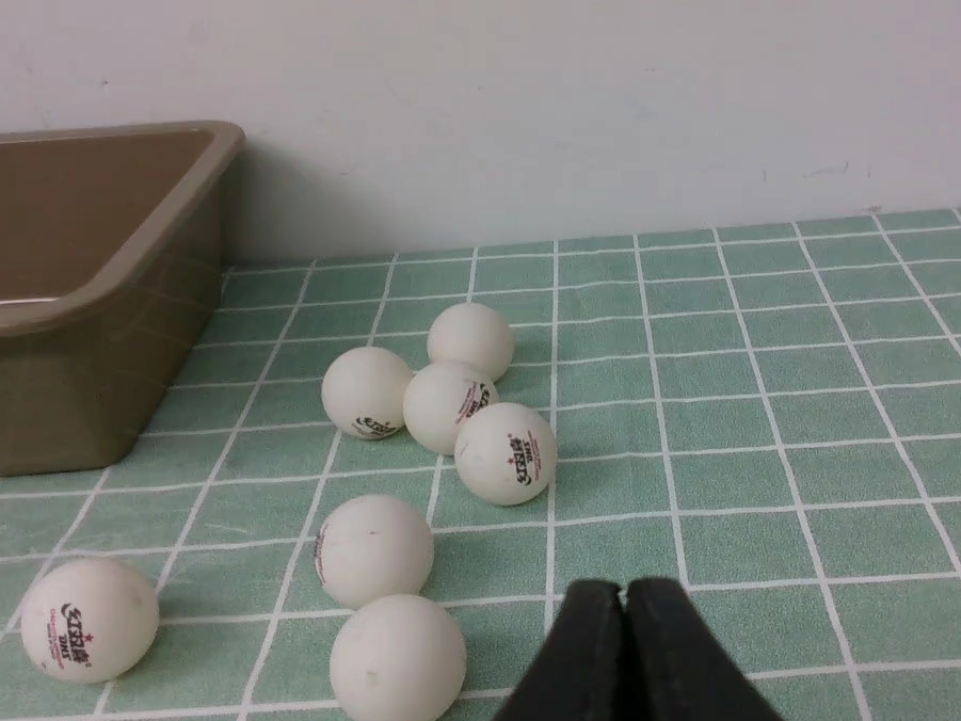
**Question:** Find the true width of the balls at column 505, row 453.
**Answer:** roughly 0.039 meters

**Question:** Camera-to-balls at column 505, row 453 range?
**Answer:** Estimated at 0.361 meters.

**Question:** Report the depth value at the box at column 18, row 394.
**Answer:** 0.388 meters or so.

